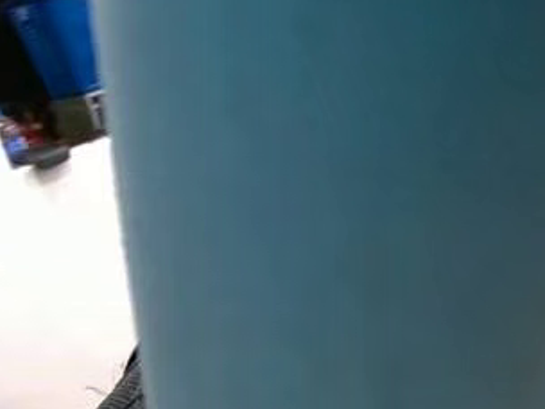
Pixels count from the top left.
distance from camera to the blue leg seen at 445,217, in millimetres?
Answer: About 48mm.
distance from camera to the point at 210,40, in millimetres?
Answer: About 49mm.
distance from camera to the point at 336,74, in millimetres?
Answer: About 47mm.
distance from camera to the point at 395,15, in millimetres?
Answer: About 45mm.
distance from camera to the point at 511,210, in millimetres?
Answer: About 47mm.
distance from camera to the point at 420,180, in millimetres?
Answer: About 47mm.
